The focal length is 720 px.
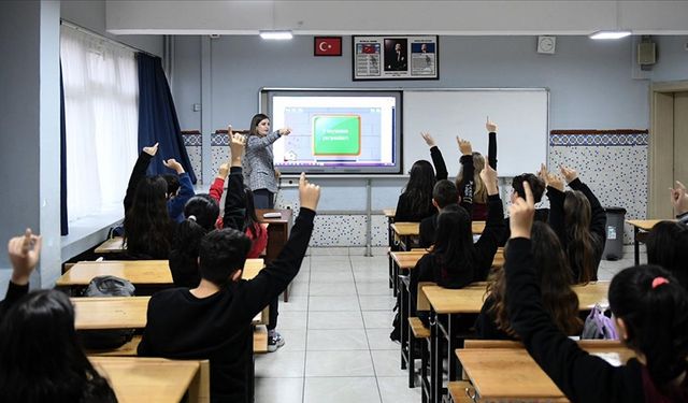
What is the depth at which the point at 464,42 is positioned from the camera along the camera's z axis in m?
8.94

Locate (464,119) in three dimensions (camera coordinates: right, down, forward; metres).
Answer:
(1.51, -1.02, 8.95)

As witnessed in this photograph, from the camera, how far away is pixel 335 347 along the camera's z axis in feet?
16.9

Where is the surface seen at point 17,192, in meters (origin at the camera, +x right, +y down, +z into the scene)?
(-1.96, -0.05, 4.29)

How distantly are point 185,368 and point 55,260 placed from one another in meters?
2.52

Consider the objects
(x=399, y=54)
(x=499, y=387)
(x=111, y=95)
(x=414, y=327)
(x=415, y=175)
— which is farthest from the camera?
(x=399, y=54)

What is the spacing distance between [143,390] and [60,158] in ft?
10.9

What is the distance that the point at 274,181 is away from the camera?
7145 millimetres

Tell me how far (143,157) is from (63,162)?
978 mm

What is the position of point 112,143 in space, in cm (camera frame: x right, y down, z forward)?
(-229, -57, 707)

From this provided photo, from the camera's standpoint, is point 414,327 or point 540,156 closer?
point 414,327

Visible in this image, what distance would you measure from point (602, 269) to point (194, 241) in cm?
609

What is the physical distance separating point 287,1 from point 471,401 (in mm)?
4546

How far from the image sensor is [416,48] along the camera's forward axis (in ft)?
29.2

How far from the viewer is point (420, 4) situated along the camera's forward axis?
656 cm

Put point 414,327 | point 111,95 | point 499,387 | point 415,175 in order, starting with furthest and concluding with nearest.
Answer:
point 111,95 → point 415,175 → point 414,327 → point 499,387

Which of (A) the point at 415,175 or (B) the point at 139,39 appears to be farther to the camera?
(B) the point at 139,39

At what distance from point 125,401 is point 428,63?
7.37 m

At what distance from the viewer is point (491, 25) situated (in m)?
6.61

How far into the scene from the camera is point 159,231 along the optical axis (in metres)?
4.39

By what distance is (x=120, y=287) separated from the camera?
3.56m

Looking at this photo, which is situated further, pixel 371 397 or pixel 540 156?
pixel 540 156

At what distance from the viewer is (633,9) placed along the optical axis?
258 inches
